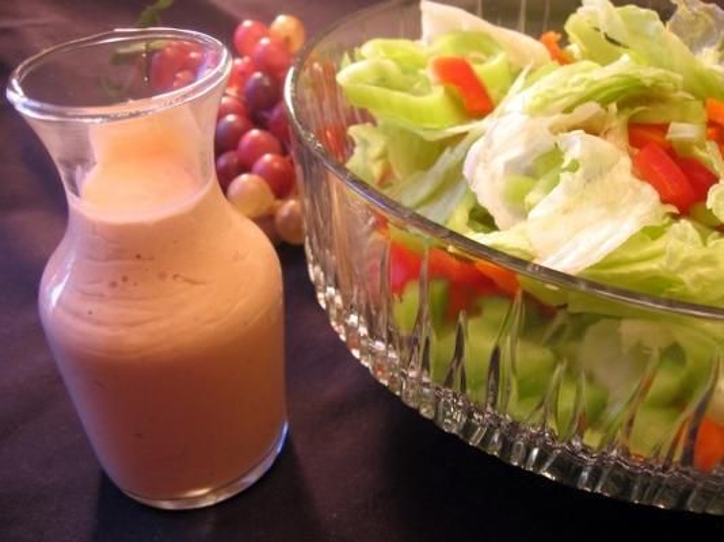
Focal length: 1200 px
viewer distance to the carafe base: 358 millimetres.
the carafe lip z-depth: 335 millimetres.
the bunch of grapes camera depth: 497 millimetres.
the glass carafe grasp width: 65 millimetres.
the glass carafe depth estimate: 323 millimetres.
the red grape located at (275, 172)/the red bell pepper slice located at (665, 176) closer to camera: The red bell pepper slice.
